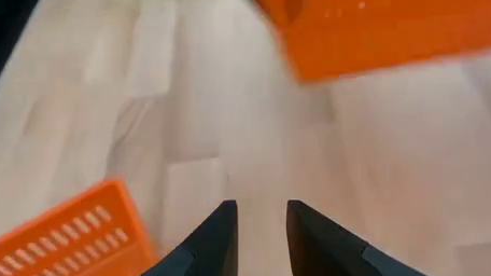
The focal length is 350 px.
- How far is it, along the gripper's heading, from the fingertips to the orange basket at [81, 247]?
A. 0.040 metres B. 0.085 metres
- B
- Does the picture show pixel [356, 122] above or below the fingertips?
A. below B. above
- B
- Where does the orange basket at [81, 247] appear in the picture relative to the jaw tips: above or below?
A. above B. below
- B
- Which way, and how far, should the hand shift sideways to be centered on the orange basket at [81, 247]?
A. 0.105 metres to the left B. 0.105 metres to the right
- A
